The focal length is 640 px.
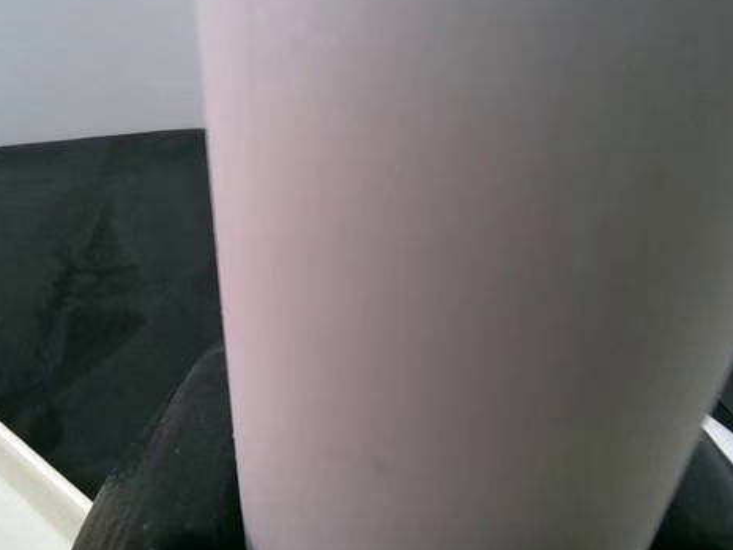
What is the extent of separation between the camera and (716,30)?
4.5cm

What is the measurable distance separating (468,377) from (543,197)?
0.017 metres

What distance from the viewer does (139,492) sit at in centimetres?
5.7

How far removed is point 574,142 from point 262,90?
0.025 m

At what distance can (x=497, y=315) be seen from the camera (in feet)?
0.179

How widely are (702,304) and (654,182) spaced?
0.57 inches

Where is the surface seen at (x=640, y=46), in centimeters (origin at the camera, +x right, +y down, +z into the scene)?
(1.9, -1.6, 4.5)

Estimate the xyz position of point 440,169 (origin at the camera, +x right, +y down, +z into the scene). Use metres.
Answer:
(0.006, -0.008, 0.050)

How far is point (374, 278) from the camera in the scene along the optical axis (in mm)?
55

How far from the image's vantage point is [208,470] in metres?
0.060

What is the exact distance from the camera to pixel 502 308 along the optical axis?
5.4 centimetres

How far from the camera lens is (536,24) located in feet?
0.146

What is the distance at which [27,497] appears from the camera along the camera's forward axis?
22.9 cm

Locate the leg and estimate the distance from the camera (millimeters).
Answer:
[473, 309], 54 millimeters

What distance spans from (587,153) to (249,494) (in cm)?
4.2
